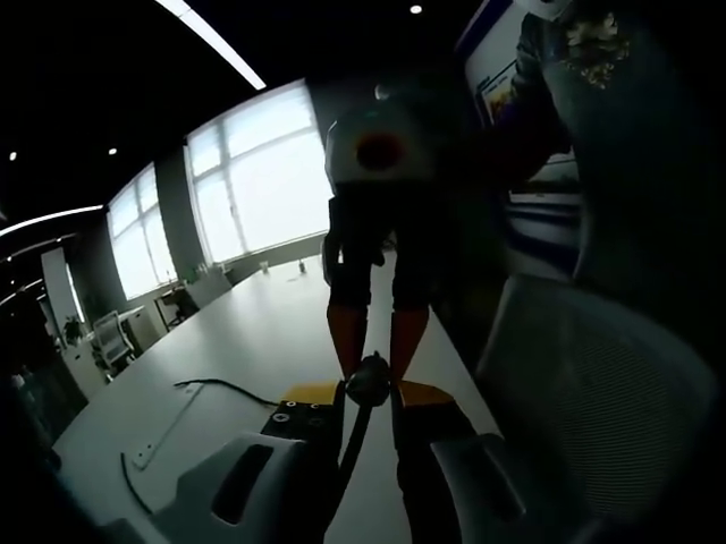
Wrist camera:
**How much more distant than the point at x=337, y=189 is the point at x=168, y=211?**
237.6 centimeters.

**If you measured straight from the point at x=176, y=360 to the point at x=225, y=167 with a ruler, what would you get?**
263.4 centimeters.

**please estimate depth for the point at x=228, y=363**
52.9 centimeters.

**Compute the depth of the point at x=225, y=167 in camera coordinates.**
236.0 centimeters.

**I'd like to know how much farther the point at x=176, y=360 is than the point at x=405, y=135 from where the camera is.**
45.5 centimeters.

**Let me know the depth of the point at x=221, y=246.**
265.1 centimeters.

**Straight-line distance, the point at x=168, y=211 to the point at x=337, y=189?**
382.6 centimeters.

